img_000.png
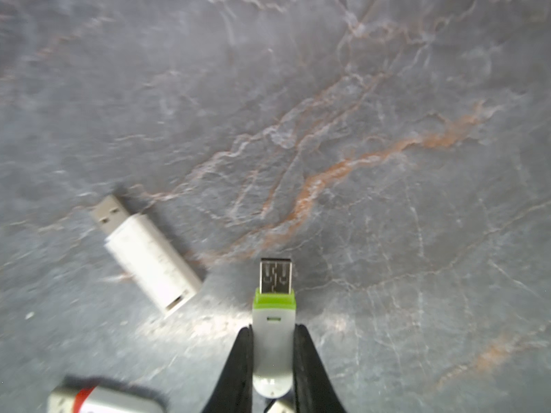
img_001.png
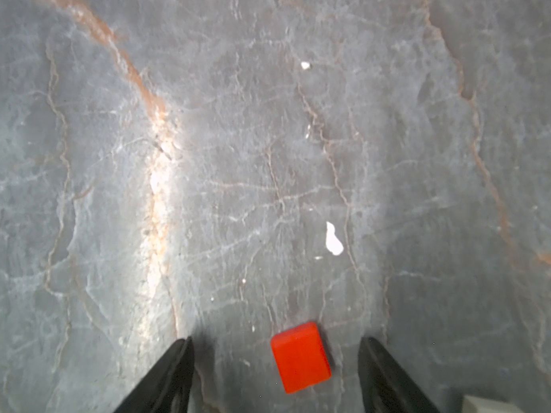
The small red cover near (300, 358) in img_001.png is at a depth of 9 cm.
